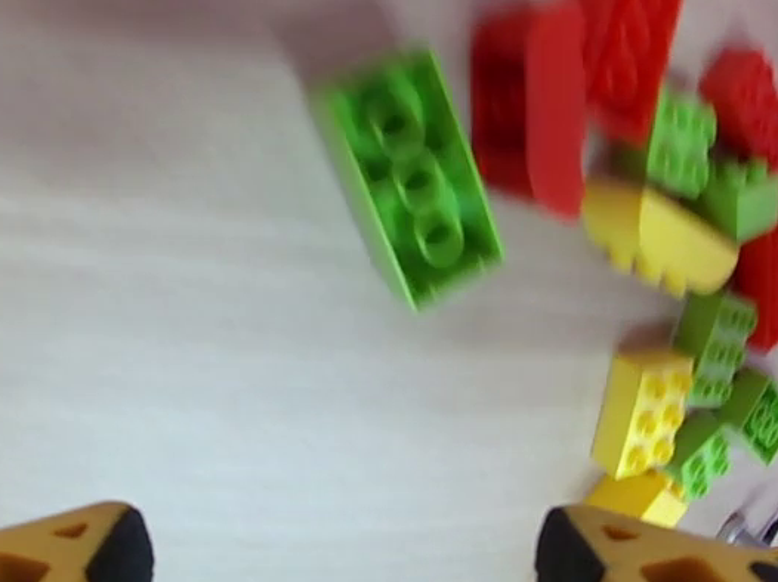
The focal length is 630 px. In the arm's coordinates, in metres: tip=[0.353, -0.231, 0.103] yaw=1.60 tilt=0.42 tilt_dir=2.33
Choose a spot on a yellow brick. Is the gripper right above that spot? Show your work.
Yellow brick: pixel (648, 384)
Where the gripper would land: (242, 335)
Gap right in the picture ≈ 0.146 m
Gap up in the picture ≈ -0.032 m
Picture right, in the arm's axes = (cos(yaw), sin(yaw)) = (cos(1.60), sin(1.60)) = (-0.029, 1.000)
Picture up, in the arm's axes = (-sin(yaw), cos(yaw)) = (-1.000, -0.029)
Move = gap right · picture right + gap up · picture up = 0.146 · (-0.029, 1.000) + (-0.032) · (-1.000, -0.029) = (0.028, 0.147) m
Target = tip + move = (0.353, -0.231) + (0.028, 0.147) = (0.381, -0.084) m
Distance to move = √(0.028² + 0.147²) = 0.150 m
Lined up (within 0.02 m)? 0.150 ≥ 0.02, so no
